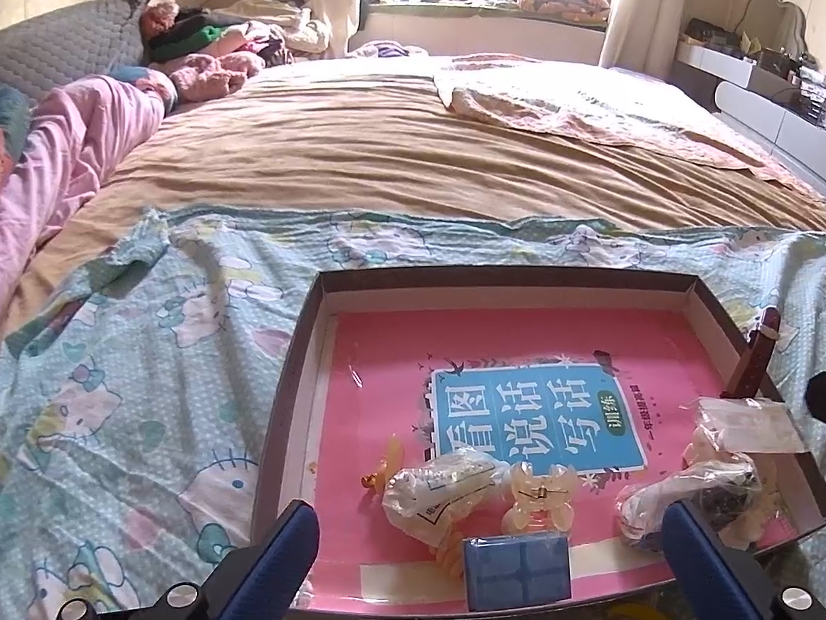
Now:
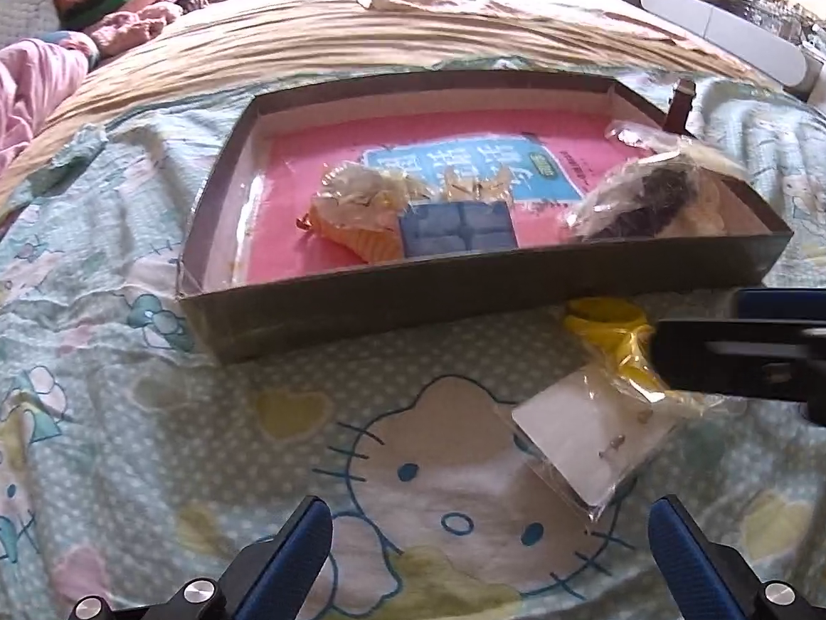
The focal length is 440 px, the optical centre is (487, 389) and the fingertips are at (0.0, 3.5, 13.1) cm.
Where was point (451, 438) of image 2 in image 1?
out of view
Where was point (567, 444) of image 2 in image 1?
out of view
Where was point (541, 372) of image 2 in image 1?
out of view
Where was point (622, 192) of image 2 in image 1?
[682, 493]
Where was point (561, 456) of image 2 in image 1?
out of view
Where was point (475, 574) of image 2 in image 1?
out of view
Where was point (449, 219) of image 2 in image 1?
[511, 563]
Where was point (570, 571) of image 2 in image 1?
out of view
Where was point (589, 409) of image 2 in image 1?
out of view
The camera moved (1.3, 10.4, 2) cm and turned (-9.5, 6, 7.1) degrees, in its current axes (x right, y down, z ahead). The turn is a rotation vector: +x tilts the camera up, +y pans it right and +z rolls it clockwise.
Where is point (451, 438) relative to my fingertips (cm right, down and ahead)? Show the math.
Same point in image 1: out of view, so can't triangulate
Depth by eye: about 14.9 cm
Right of the camera = (x - centre x) * depth / focal length = (451 - 487) * 14.9 / 440 = -1.2 cm
Down from the camera = (y - centre y) * depth / focal length = (438 - 389) * 14.9 / 440 = 1.7 cm
Offset = (right, down, depth) - fingertips = (-1.2, 1.7, 14.9) - (0.0, 3.5, 13.1) = (-1.2, -1.8, 1.8) cm
If I closed now, would that point be between the fingertips? no
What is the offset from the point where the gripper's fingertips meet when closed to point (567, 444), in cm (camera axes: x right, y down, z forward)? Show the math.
Same point in image 1: out of view, so can't triangulate
Depth by eye: about 13.5 cm
Right of the camera = (x - centre x) * depth / focal length = (567 - 487) * 13.5 / 440 = 2.5 cm
Down from the camera = (y - centre y) * depth / focal length = (444 - 389) * 13.5 / 440 = 1.7 cm
Offset = (right, down, depth) - fingertips = (2.5, 1.7, 13.5) - (0.0, 3.5, 13.1) = (2.5, -1.8, 0.4) cm
If I closed now, would that point be between the fingertips? maybe
